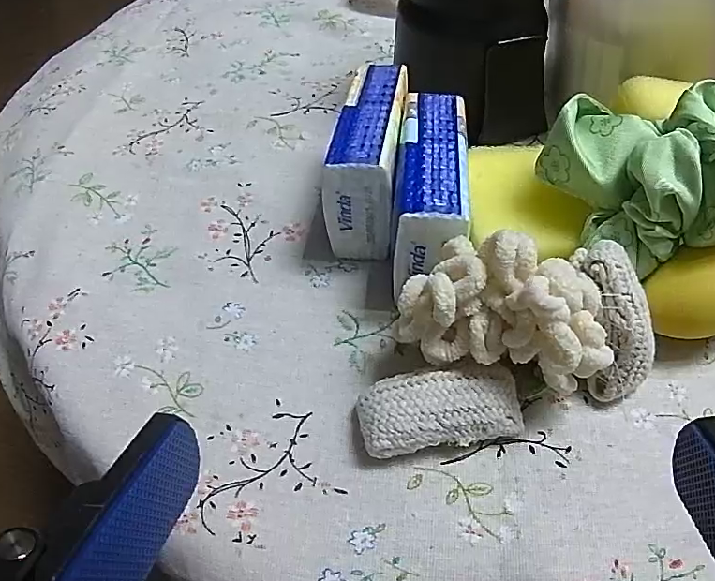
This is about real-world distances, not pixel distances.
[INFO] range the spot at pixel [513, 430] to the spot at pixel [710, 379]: 3.5 inches
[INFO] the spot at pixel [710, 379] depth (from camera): 7.8 inches
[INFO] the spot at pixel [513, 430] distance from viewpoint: 7.3 inches
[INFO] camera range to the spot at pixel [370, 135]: 8.5 inches
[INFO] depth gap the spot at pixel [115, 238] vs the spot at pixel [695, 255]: 3.0 inches
